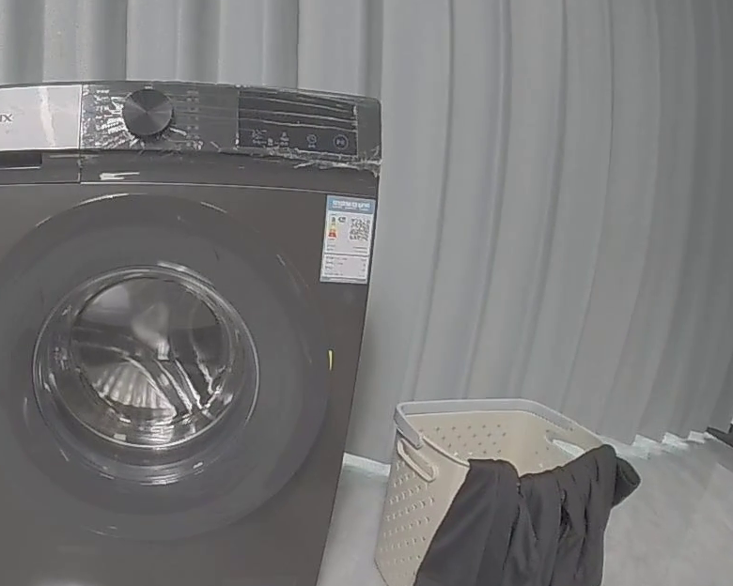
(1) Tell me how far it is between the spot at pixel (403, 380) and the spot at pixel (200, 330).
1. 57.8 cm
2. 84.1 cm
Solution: 2
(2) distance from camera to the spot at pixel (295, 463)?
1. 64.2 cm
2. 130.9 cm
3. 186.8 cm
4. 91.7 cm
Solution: 1
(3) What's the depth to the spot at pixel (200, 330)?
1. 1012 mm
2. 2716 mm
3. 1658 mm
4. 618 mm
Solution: 4
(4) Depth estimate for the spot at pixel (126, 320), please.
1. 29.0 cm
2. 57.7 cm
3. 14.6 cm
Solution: 2
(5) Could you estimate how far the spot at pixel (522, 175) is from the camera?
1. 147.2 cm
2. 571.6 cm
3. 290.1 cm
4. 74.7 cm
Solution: 1
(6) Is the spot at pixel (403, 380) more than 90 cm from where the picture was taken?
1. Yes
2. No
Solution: 1
